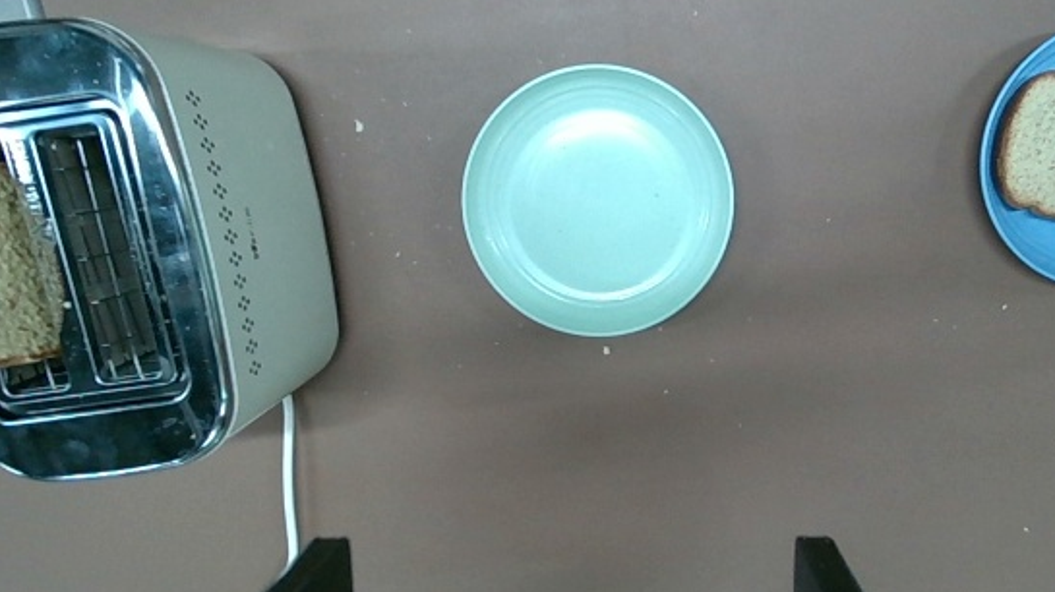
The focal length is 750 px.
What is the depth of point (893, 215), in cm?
56.9
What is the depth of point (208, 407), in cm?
41.4
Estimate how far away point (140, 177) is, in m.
0.39
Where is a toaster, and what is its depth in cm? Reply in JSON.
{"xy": [155, 252], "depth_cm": 39.5}
